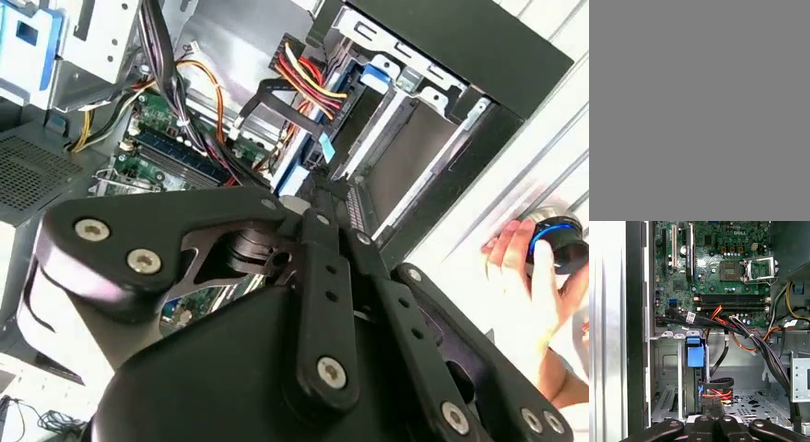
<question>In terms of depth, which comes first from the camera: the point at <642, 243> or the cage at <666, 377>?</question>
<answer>That's the point at <642, 243>.</answer>
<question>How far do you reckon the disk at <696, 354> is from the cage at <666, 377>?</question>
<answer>Looks like 177mm.</answer>
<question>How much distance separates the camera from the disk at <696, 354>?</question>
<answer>245mm from the camera.</answer>
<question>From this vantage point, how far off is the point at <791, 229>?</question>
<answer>Maybe 323mm.</answer>
